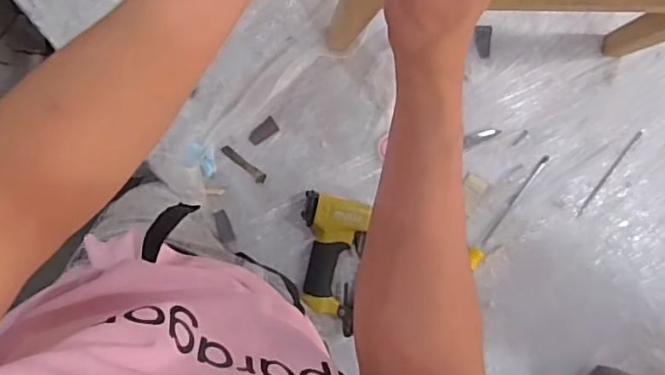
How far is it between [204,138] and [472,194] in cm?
39.9

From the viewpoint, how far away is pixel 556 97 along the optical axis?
840 mm

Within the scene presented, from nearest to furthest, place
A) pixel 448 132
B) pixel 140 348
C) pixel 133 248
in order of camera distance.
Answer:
1. pixel 140 348
2. pixel 448 132
3. pixel 133 248

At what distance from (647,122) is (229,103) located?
0.642 m

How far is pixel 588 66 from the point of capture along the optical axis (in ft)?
2.768

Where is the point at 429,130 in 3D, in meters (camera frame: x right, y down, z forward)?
(0.058, -0.034, 0.329)

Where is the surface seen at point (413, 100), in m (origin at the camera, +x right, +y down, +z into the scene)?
(0.048, -0.051, 0.328)

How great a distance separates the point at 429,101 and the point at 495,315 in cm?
60.9

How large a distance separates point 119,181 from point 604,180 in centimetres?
76.1

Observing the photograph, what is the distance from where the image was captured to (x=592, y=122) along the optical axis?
2.789 ft

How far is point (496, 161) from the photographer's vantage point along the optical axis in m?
0.839

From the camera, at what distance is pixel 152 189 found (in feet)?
2.522

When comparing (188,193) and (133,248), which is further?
(188,193)

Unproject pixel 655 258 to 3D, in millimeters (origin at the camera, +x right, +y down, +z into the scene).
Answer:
(513, 113, 878)

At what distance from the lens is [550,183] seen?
84.5cm

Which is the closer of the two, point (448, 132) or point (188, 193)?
point (448, 132)

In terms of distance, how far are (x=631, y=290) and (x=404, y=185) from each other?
2.309ft

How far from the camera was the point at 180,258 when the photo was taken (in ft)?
1.741

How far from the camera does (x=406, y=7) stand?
11.15 inches

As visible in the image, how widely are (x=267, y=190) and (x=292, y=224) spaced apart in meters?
0.062

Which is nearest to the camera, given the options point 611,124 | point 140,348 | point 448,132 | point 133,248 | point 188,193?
point 140,348

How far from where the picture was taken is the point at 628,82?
2.813ft

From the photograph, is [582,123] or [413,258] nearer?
[413,258]
